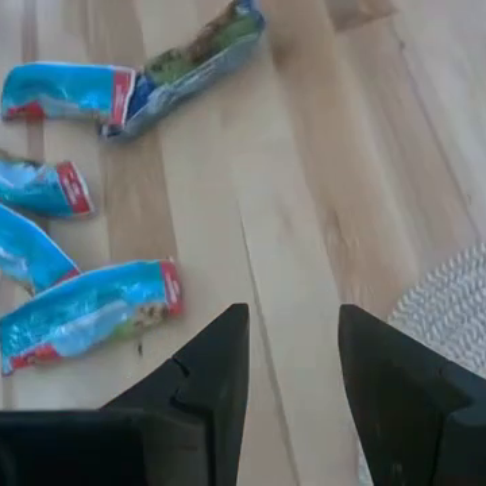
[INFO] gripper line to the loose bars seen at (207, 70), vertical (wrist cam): up 6.3 cm
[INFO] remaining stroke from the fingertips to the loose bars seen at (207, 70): 20.4 cm
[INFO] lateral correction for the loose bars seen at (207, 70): left
